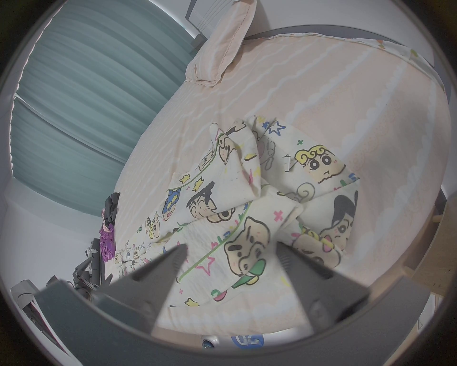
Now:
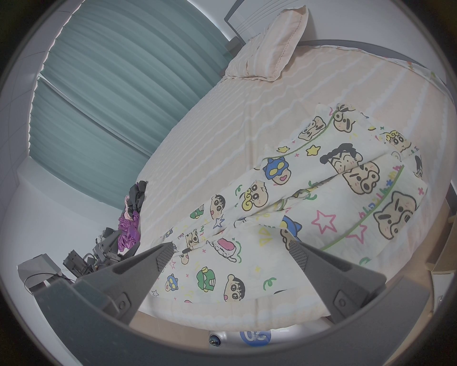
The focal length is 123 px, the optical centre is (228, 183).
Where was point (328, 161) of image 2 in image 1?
[189, 205]
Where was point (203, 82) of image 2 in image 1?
[171, 84]
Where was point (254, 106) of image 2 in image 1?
[188, 120]
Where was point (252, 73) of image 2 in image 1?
[200, 77]
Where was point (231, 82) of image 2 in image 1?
[187, 85]
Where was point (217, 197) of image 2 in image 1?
[148, 220]
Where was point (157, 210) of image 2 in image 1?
[123, 224]
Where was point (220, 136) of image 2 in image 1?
[162, 153]
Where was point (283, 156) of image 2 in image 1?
[180, 188]
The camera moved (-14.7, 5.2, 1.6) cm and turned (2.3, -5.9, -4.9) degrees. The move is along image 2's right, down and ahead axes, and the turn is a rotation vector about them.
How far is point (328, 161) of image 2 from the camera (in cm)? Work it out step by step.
Match in image 1: (189, 205)
Lens distortion: too large to triangulate
Depth ≈ 11.7 cm
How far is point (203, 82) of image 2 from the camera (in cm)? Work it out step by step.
Match in image 1: (171, 84)
Lens distortion: too large to triangulate
Depth ≈ 116.0 cm
